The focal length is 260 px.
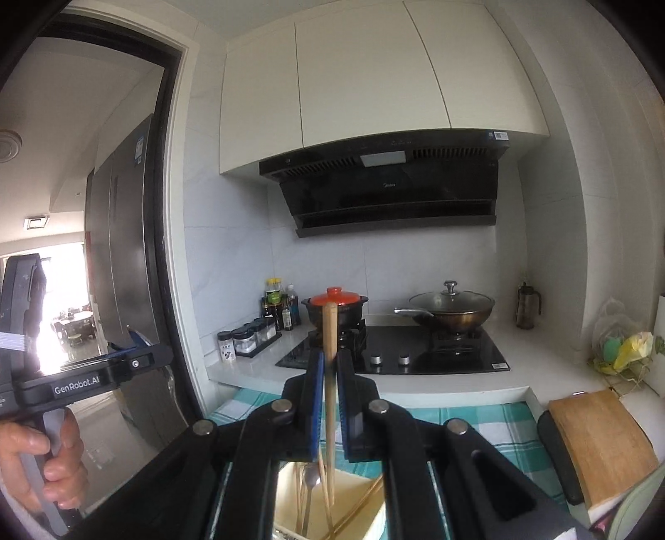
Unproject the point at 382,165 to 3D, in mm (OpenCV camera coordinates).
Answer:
(206, -458, 871)

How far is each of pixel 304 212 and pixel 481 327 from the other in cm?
90.8

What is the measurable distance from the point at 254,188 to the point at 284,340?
74.0cm

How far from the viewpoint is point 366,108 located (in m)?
0.686

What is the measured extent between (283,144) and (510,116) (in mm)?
801

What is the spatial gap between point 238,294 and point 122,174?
82.7cm

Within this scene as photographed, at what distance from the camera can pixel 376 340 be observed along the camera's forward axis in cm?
97.2

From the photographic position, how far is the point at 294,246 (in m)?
1.274

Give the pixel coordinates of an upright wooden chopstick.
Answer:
(331, 332)

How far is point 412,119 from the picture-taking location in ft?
2.125

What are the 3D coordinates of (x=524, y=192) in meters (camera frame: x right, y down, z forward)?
(0.873, -0.425, 0.830)

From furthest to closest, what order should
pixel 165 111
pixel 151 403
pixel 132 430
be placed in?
pixel 132 430
pixel 151 403
pixel 165 111

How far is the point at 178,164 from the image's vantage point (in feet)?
2.264

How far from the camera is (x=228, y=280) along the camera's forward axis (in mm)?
983

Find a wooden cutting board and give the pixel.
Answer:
[602,440]

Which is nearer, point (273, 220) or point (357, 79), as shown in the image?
point (357, 79)

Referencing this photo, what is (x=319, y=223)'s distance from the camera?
111.0cm

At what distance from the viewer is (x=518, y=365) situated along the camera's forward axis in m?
0.588
